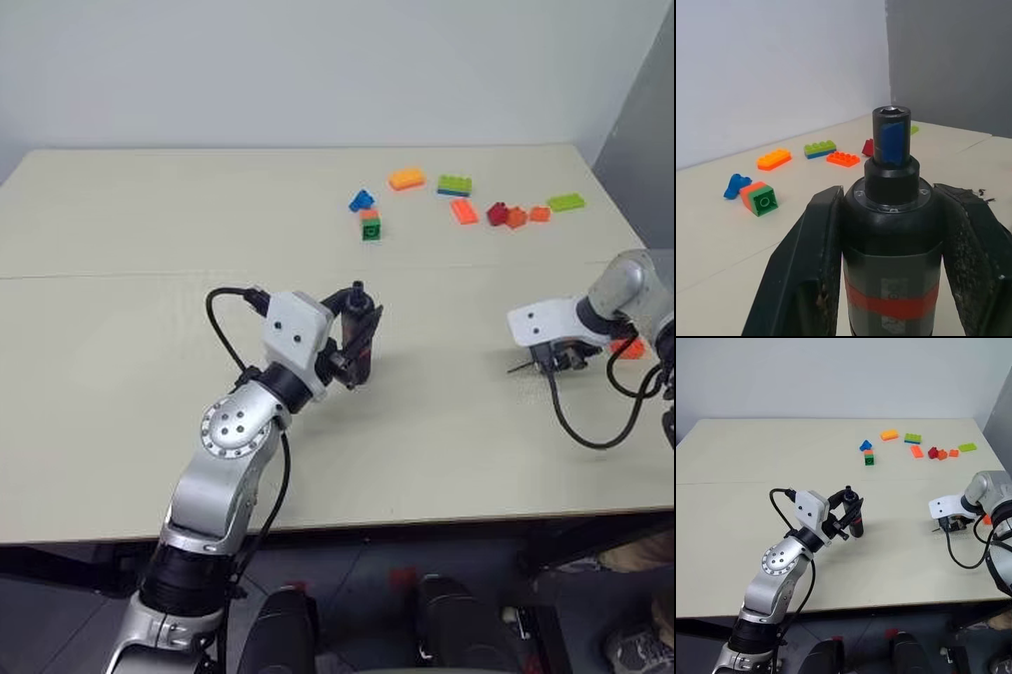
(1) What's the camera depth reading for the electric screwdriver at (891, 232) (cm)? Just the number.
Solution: 7.4
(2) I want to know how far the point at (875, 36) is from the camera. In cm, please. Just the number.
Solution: 77.7
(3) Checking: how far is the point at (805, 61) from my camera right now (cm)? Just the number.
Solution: 67.3
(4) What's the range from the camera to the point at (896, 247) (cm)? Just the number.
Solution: 7.4
